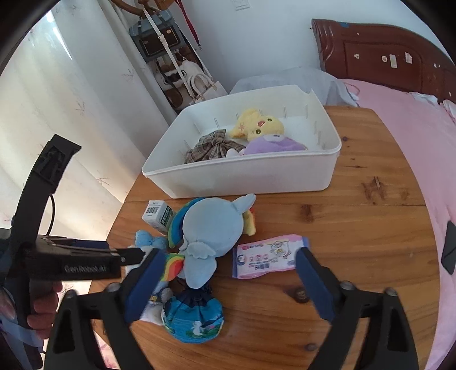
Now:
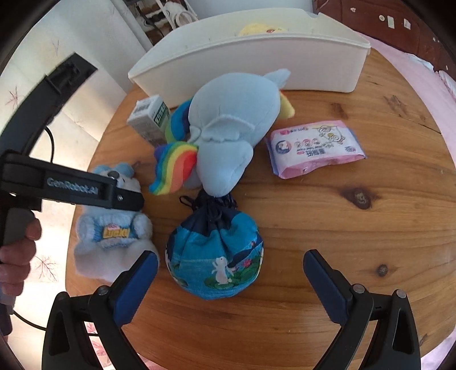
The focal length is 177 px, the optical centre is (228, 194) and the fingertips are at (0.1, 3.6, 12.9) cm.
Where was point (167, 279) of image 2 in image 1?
[161, 326]
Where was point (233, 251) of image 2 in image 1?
[205, 319]
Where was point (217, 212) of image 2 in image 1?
[200, 296]
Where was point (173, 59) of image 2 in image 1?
[175, 170]
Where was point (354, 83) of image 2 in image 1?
[328, 182]
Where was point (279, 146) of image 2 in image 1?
[238, 259]
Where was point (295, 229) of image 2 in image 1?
[246, 312]
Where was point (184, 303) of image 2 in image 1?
[171, 342]
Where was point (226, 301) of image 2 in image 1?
[196, 345]
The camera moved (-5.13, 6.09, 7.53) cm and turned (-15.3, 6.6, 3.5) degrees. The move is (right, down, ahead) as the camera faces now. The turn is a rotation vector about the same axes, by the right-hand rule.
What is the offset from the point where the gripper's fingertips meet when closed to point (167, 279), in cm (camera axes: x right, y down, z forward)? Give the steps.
In image 1: (161, 326)
Lens distortion: too large to triangulate
Depth ≈ 15.6 cm
Right of the camera ≈ -6.3 cm
Down from the camera ≈ 8.6 cm
From the fingertips = (right, down, depth) − fingertips = (-6.3, 8.6, 15.6) − (0.1, 3.6, 12.9) = (-6.4, 5.0, 2.7) cm
Would the fingertips close on that exact spot? no
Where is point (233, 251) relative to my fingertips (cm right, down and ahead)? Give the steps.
In image 1: (205, 319)
Lens distortion: too large to triangulate
Depth ≈ 11.7 cm
Right of the camera = (x − centre x) × depth ÷ focal length = (233 − 228) × 11.7 ÷ 177 = 0.3 cm
Down from the camera = (y − centre y) × depth ÷ focal length = (251 − 194) × 11.7 ÷ 177 = 3.8 cm
From the fingertips = (right, down, depth) − fingertips = (0.3, 3.8, 11.7) − (0.1, 3.6, 12.9) = (0.2, 0.2, -1.2) cm
Would the fingertips close on that exact spot? yes
